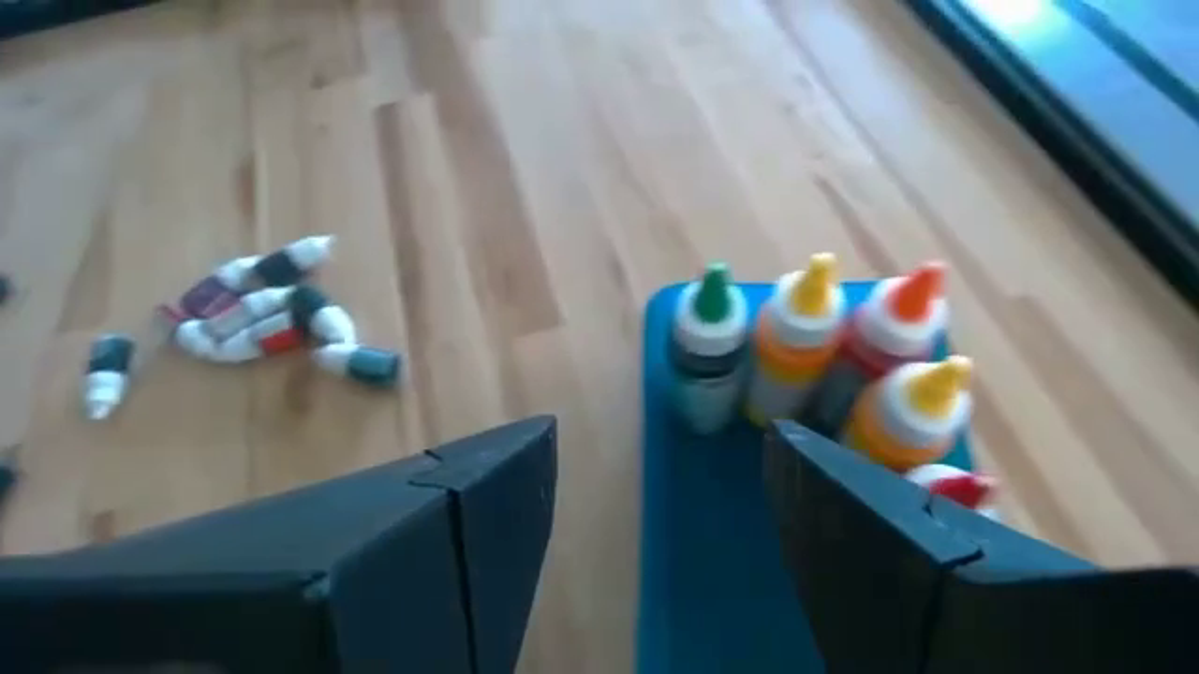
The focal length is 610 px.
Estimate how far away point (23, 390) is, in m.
0.359
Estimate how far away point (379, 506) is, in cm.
6.1
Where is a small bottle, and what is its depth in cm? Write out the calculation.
Location: (800, 319)
Endpoints: (757, 328), (835, 350)
Span in pixels = √((835 − 757)² + (350 − 328)²) = 81 px
Physical span ≈ 3.2 cm
Depth = focal length × physical span / span in pixels = 610 × 3.2 / 81 = 24.1 cm
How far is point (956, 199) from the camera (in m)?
0.376
